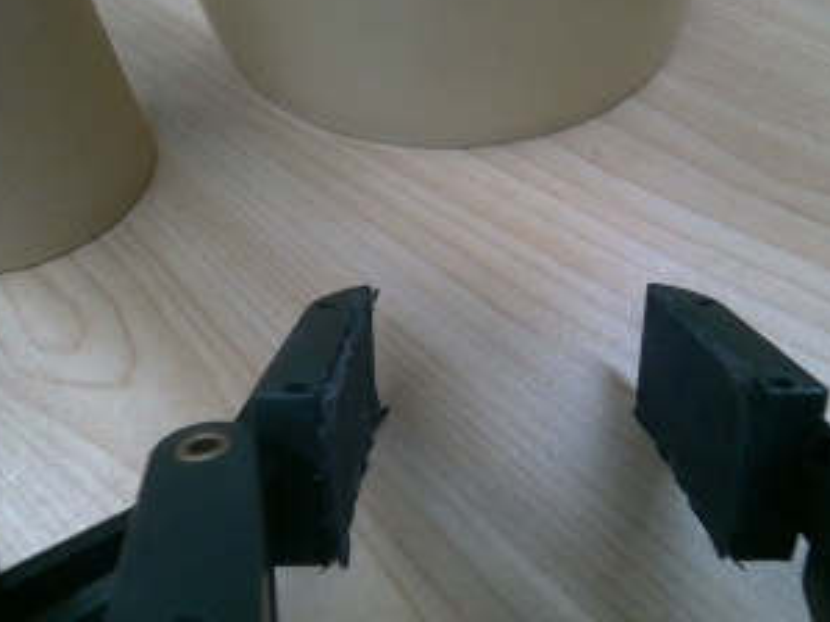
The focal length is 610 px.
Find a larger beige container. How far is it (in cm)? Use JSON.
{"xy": [451, 51], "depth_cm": 12.2}
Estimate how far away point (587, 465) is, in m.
0.104
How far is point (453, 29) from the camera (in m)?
0.118
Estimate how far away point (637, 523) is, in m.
0.099
